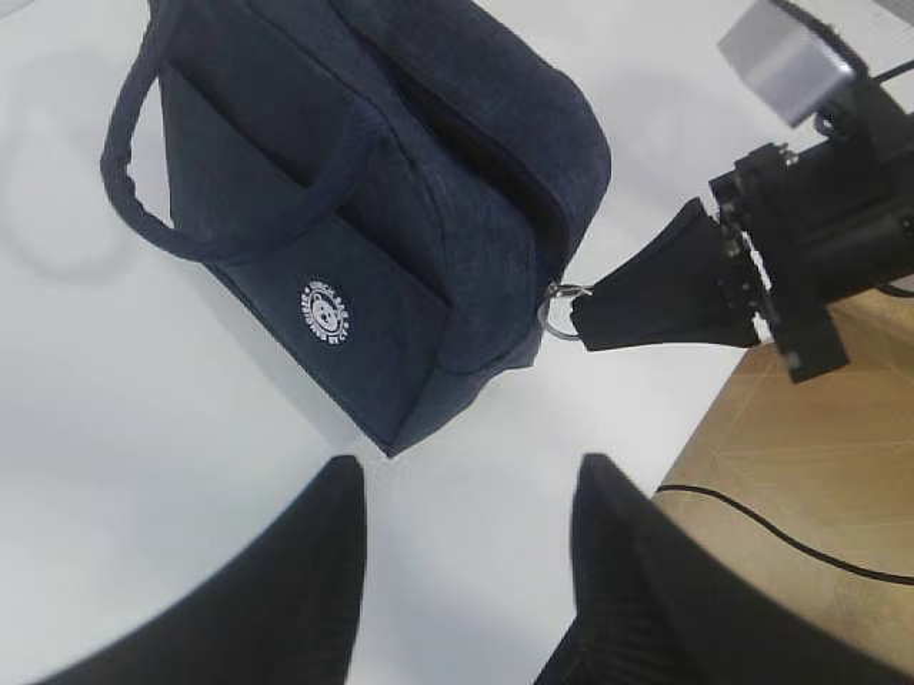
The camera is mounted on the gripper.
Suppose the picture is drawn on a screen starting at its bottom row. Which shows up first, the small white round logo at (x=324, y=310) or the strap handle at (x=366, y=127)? The small white round logo.
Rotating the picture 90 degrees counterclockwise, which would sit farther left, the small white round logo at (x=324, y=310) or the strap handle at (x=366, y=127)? The strap handle.
